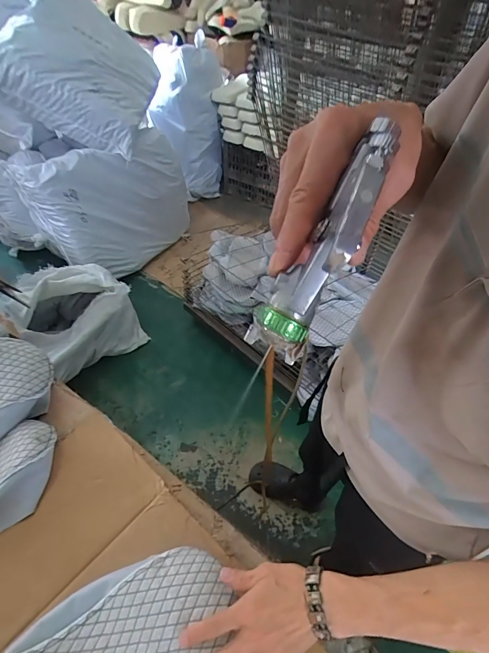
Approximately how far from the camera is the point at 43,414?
2.294ft

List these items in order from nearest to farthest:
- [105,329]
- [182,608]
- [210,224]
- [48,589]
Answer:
[182,608] → [48,589] → [105,329] → [210,224]

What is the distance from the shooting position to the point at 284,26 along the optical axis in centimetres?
133.4

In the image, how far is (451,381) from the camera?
12.12 inches

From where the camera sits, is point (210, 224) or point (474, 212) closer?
point (474, 212)

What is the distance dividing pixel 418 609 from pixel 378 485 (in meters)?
0.113

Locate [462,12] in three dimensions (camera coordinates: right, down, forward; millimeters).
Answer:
(593, -852, 948)

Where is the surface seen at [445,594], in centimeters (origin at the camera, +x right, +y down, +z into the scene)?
(19.2, 25.6, 33.4)

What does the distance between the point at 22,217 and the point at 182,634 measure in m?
2.431

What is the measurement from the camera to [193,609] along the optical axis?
0.427 meters

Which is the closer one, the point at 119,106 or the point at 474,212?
the point at 474,212

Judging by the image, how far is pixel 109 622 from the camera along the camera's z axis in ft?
1.438

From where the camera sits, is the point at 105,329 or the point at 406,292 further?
the point at 105,329

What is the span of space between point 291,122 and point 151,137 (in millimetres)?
907

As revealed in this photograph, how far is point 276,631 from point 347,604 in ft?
0.272

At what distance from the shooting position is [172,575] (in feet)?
1.492

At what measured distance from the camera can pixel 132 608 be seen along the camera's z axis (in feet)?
1.435

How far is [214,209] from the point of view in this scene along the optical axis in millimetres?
2549

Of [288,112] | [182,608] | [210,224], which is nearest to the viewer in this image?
[182,608]

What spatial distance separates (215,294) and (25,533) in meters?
1.155

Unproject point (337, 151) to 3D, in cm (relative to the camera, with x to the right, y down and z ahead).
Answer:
(5.2, -9.8, 19.6)

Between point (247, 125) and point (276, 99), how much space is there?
0.767 metres

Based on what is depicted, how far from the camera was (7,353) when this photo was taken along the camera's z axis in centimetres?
66.1
